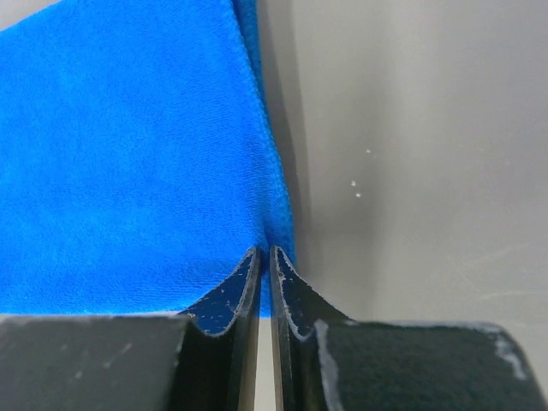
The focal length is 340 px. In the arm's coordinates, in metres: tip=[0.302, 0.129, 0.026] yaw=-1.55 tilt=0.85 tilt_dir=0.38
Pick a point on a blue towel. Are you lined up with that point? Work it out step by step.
Blue towel: pixel (141, 177)
Where the gripper would land if lowered straight down: (267, 252)
Offset right in the image ~ -0.069 m
Offset up in the image ~ 0.033 m
Image right, in the arm's axes = (cos(yaw), sin(yaw)) = (cos(-1.55), sin(-1.55)) = (0.021, -1.000)
Image up, in the arm's axes = (-sin(yaw), cos(yaw)) = (1.000, 0.021)
Move = offset right * image right + offset up * image up = -0.069 * (0.021, -1.000) + 0.033 * (1.000, 0.021) = (0.032, 0.070) m
Target = tip + move = (0.302, 0.129) + (0.032, 0.070) = (0.334, 0.199) m
Length of the move = sqrt(0.032**2 + 0.070**2) = 0.077 m
Lined up (within 0.02 m)? 0.077 >= 0.02, so no
